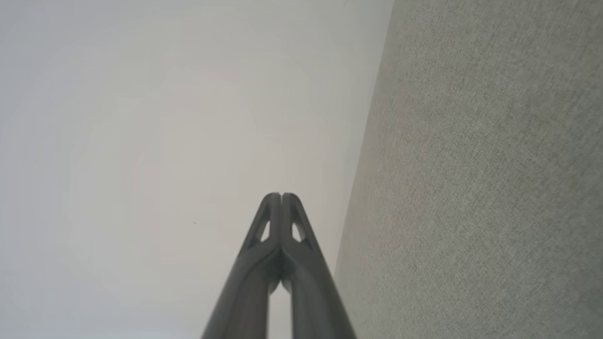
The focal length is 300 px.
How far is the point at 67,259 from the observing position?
0.62 metres

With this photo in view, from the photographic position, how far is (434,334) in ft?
0.76

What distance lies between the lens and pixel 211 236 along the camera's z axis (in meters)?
0.65

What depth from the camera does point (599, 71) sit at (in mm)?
115

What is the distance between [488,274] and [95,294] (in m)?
0.81

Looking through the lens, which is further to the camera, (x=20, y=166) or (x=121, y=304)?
(x=121, y=304)

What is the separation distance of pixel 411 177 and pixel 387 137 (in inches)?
2.67

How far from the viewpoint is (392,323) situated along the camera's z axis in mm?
306

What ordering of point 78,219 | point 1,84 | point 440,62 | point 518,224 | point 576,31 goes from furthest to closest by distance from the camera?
point 78,219 → point 1,84 → point 440,62 → point 518,224 → point 576,31

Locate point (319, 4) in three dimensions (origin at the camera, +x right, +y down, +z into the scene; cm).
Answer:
(2.8, -26.3, 47.0)

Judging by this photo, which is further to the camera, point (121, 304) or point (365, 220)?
point (121, 304)

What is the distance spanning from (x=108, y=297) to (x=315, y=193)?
0.55 metres

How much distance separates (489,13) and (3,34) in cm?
62.5

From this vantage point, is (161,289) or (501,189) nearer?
(501,189)

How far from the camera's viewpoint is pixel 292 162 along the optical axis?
58.9 centimetres

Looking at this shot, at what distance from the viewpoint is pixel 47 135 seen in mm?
497

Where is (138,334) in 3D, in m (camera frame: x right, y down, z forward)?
(-0.417, 0.423, 0.769)

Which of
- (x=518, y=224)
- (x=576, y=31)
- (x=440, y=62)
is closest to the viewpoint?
(x=576, y=31)

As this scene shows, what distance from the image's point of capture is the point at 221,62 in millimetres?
484

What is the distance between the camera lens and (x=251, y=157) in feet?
1.88

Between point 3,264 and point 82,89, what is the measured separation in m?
0.46

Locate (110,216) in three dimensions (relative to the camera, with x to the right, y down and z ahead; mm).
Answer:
(-387, 97, 593)

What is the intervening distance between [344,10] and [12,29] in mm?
522
